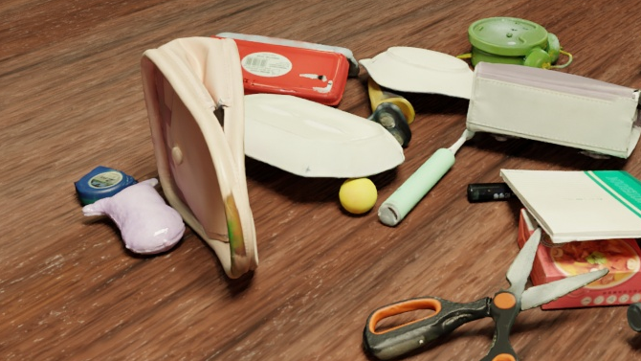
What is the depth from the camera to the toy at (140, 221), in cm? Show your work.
Opposite edges: (83, 214), (158, 181)
True size across the view ≈ 8.2 cm
Size in pixels = √((158 − 83)² + (214 − 181)²) = 82 px
Focal length ≈ 880 px
Distance from the camera = focal length × true size ÷ size in pixels = 880 × 8.2 ÷ 82 = 88.0 cm
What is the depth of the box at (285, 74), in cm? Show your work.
Opposite edges: (215, 36), (352, 57)
True size across the view ≈ 19.0 cm
Size in pixels = √((352 − 215)² + (57 − 36)²) = 139 px
Distance from the camera = focal length × true size ÷ size in pixels = 880 × 19.0 ÷ 139 = 120.3 cm
